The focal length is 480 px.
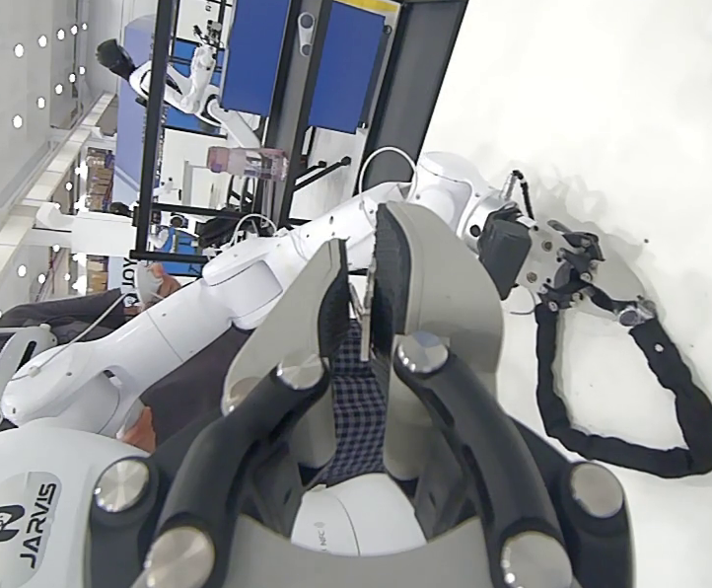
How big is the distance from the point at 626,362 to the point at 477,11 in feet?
1.92

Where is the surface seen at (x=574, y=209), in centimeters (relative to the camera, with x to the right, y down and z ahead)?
(25.6, -9.9, 53.9)

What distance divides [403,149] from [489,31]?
2.007 ft

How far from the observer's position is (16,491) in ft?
1.29

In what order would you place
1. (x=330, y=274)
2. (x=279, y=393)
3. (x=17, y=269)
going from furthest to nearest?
(x=17, y=269), (x=330, y=274), (x=279, y=393)

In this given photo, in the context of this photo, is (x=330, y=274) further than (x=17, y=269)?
No

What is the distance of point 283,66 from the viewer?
124.4 cm

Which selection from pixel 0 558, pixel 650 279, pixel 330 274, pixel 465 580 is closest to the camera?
pixel 465 580

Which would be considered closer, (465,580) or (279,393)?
(465,580)

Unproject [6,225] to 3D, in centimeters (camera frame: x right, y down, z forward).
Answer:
(-430.9, -83.0, 572.9)

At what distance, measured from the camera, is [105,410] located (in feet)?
1.78

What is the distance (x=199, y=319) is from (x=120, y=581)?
55.4cm

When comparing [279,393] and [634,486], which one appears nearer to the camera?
[279,393]

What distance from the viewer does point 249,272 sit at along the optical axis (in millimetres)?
604

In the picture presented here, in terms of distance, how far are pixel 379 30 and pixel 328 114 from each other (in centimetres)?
46.2

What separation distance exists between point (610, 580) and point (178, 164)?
474.6 cm

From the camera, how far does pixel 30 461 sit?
420 millimetres

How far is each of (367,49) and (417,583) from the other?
7.697ft

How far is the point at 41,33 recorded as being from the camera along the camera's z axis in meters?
5.69

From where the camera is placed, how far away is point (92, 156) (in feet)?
19.66

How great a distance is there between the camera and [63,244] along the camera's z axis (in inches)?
224.41

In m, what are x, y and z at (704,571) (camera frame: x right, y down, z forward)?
(0.301, 0.243, 0.400)

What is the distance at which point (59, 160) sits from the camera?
19.773 ft
